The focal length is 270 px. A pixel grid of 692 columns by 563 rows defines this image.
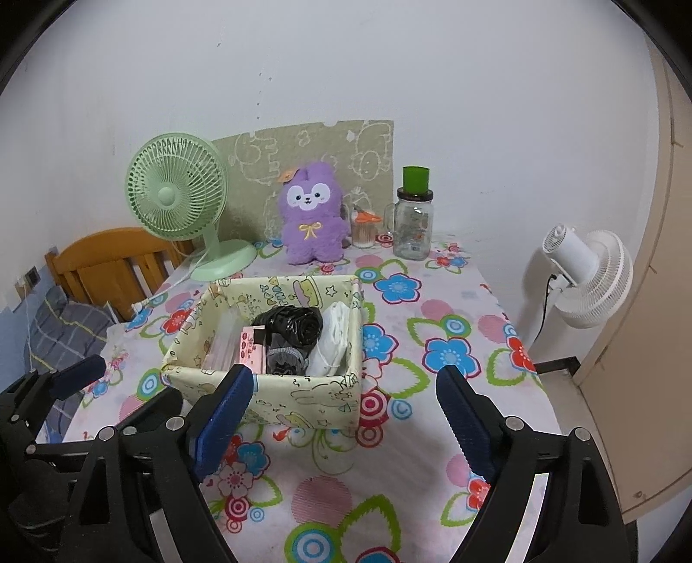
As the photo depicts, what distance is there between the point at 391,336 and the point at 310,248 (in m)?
0.256

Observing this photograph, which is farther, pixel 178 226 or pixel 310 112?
pixel 310 112

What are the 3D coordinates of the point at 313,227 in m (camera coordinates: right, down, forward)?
(-0.061, -0.137, 0.512)

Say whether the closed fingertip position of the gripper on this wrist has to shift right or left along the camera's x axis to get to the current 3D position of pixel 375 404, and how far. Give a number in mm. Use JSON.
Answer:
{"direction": "right", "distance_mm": 35}

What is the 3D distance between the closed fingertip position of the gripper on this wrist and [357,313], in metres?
0.139

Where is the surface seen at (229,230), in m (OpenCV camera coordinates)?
(-0.307, -0.176, 0.651)

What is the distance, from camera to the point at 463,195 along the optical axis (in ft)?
1.901

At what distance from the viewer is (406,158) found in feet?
1.767

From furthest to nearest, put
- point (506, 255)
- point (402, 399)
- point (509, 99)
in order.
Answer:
point (506, 255) > point (509, 99) > point (402, 399)

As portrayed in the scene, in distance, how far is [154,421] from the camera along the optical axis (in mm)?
97

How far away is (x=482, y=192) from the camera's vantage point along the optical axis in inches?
22.34

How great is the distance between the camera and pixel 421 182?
0.448m

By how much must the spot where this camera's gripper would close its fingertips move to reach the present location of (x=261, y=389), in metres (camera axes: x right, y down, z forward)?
(-0.071, 0.042, 0.079)

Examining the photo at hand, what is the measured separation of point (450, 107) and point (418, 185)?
0.242 meters

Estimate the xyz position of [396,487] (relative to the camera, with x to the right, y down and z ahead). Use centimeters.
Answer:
(5.0, 18.1, 20.2)

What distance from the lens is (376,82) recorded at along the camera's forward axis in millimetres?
434

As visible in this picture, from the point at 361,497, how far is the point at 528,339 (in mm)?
731

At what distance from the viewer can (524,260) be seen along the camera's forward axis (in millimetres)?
670

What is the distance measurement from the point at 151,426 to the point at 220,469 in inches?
7.02

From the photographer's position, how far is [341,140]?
52.0cm

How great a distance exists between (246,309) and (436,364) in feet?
0.861

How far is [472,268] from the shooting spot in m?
0.499

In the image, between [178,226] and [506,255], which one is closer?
[178,226]

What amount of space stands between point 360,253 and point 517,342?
359 mm

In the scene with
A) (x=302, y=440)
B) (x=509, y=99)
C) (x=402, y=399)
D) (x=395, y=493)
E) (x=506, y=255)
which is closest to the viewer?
(x=395, y=493)

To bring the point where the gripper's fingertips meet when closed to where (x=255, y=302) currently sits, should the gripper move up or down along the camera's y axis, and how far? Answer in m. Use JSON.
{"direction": "up", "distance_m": 0.028}

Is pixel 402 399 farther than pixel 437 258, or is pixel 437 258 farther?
pixel 437 258
